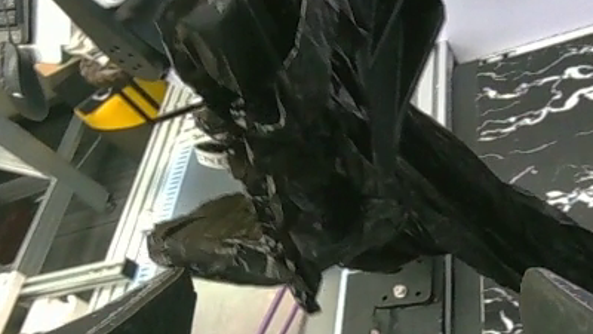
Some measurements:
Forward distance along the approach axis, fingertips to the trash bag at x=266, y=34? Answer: Something like 24mm.
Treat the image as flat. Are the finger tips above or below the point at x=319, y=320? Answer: The finger tips appear above the point at x=319, y=320 in the image.
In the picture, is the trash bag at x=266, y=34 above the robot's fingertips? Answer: Yes.
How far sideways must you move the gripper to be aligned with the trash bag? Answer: Just about 18mm to the left.
